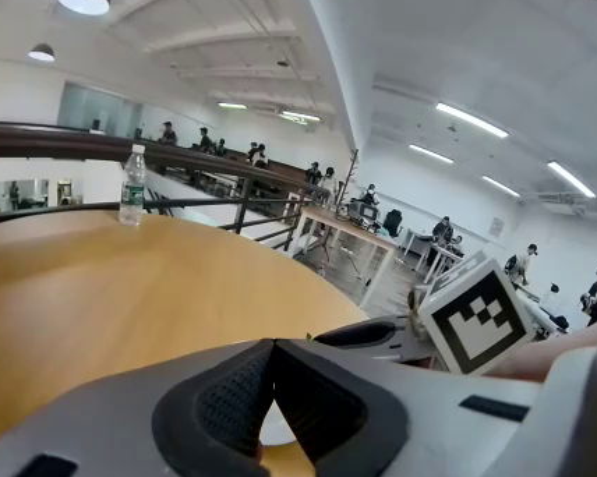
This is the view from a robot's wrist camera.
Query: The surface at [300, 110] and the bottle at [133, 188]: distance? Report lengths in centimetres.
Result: Estimated: 587 centimeters.
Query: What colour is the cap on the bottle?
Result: White.
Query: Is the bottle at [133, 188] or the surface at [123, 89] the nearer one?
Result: The bottle at [133, 188] is closer.
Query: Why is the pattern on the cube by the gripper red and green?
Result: The pattern on the cube is actually black and white.
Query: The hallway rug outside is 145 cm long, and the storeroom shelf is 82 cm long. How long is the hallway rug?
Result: 145 cm.
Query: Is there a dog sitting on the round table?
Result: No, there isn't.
